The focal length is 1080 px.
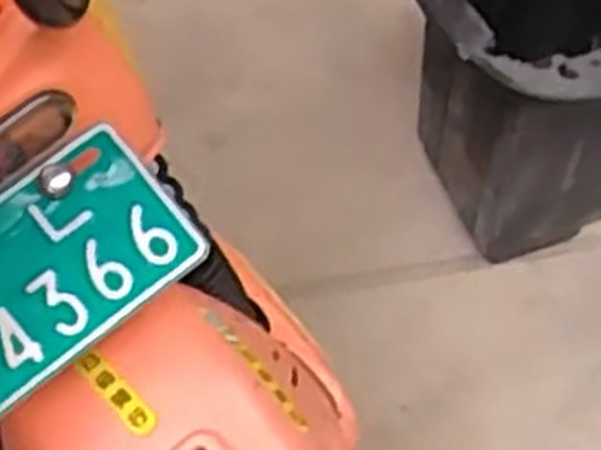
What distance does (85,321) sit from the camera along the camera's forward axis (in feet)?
1.90

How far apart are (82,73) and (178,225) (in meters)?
0.10

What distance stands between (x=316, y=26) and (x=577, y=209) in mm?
447

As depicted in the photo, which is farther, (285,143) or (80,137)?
(285,143)

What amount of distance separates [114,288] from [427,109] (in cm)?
64.7

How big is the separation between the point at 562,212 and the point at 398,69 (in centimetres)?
30.3

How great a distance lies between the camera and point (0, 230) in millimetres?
585

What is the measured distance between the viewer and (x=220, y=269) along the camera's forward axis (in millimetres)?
800

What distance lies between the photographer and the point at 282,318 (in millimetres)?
841

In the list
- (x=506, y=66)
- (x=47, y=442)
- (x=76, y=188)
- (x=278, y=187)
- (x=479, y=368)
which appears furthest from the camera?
(x=278, y=187)

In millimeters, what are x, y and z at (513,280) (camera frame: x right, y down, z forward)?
(228, 59, 1150)

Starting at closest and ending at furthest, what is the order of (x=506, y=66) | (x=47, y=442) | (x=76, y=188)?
(x=76, y=188), (x=47, y=442), (x=506, y=66)

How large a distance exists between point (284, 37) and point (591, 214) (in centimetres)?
47.5

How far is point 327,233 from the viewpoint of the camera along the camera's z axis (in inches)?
47.90

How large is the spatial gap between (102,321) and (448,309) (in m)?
0.62

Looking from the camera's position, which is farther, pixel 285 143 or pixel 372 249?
pixel 285 143

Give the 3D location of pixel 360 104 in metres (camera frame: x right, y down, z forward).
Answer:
(0.072, -0.146, 1.303)

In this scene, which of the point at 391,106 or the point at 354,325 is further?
the point at 391,106

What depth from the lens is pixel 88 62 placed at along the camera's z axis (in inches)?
23.23

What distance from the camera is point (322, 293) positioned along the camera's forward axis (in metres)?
1.17

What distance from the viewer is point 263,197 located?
4.164 feet

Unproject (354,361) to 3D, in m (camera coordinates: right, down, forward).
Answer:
(0.056, 0.140, 1.108)

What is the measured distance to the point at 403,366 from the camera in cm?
110.4
